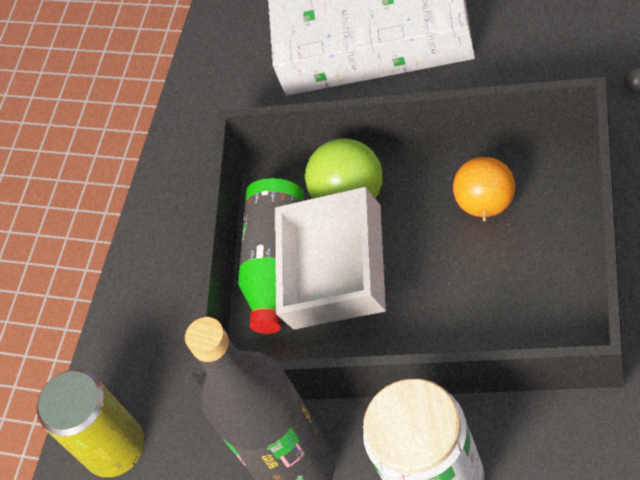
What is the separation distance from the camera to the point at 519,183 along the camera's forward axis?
142.6cm

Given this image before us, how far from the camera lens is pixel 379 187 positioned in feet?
4.66

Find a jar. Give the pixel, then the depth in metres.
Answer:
(420, 434), 1.165 metres

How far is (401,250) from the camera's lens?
4.656ft

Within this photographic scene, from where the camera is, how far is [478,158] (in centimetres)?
138.9

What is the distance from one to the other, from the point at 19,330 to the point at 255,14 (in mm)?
1002

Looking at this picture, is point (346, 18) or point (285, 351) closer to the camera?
point (285, 351)

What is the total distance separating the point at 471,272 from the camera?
138.9 centimetres

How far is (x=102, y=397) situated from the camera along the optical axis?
1282 millimetres

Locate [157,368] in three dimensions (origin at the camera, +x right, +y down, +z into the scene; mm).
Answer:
(-166, 131, 1420)

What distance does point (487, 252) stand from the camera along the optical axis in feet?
4.58

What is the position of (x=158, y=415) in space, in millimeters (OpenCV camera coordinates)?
(-162, 176, 1394)

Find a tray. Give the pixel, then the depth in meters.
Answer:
[329,259], 1.369 meters

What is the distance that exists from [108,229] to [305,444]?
4.290 ft

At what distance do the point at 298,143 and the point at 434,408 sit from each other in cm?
42.4

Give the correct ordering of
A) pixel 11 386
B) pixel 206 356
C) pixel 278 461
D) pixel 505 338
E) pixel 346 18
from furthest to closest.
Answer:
pixel 11 386 > pixel 346 18 > pixel 505 338 > pixel 278 461 > pixel 206 356

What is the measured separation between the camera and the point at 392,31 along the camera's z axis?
4.878ft

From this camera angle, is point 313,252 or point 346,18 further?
point 346,18

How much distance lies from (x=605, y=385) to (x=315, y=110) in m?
0.41
